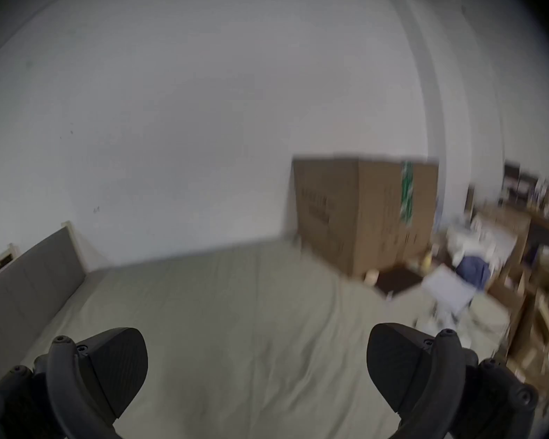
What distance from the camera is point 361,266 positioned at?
30.23 inches

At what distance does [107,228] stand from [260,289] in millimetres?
1041

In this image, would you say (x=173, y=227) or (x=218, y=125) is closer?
(x=218, y=125)

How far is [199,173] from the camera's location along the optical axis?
105.0 cm

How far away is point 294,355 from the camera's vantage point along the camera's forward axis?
0.443 m

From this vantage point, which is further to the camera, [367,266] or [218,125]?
[218,125]

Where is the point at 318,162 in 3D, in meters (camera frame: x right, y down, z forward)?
(0.203, -0.261, 0.882)

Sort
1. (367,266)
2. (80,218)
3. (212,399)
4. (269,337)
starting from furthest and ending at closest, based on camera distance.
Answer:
(80,218) → (367,266) → (269,337) → (212,399)

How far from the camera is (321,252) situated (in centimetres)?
95.7

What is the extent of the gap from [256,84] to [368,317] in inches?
48.85

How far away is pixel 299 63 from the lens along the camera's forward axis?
1.011 m

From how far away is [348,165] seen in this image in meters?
0.668

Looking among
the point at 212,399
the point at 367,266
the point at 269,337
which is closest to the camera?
the point at 212,399

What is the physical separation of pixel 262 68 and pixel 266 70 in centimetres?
2.4

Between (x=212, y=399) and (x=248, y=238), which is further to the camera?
(x=248, y=238)

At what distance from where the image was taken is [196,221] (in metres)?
1.116

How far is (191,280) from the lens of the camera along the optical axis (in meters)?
0.808

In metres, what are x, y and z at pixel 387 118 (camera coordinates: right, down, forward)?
(0.896, -0.796, 1.284)

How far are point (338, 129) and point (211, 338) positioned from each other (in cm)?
134.4

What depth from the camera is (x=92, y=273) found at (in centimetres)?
89.7

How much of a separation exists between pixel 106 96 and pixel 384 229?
1.595 metres

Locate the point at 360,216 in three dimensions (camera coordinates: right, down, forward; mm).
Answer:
(312, -15, 683)

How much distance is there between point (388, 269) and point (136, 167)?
1.381 m
